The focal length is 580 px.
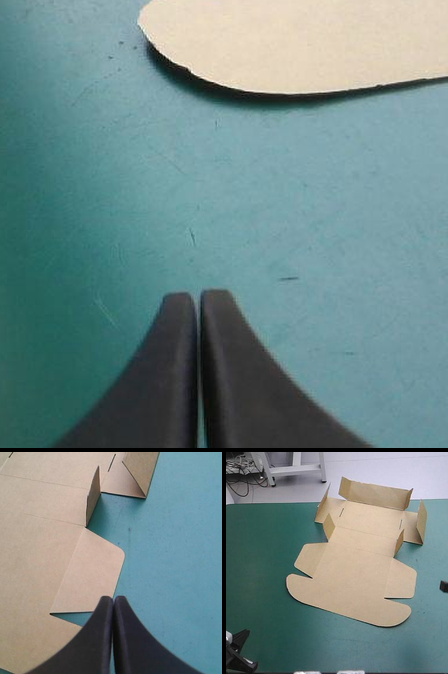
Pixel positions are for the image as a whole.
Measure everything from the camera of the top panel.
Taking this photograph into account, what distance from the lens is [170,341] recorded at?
9.5cm

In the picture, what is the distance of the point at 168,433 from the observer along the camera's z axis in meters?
0.071

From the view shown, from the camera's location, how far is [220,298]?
0.114 meters

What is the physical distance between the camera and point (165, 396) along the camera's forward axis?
0.264ft

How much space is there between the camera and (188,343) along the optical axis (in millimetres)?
96

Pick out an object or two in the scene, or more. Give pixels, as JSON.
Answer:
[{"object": "box", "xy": [381, 12]}]

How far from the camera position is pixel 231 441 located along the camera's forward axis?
0.070 metres

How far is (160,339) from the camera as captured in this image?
3.79 inches
